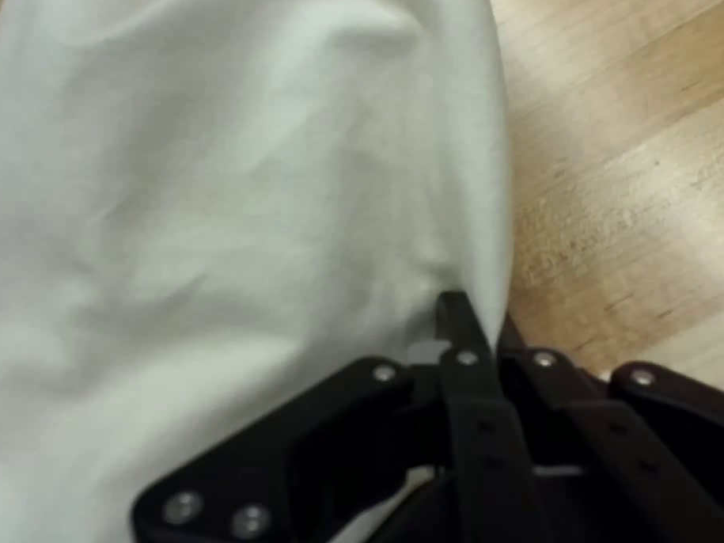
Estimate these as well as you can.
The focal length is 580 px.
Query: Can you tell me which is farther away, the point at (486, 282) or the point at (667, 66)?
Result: The point at (667, 66)
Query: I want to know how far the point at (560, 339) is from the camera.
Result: 17.2 cm
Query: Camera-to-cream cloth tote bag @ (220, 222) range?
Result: 18.1 cm
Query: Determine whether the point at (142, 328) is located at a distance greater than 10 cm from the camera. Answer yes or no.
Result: Yes
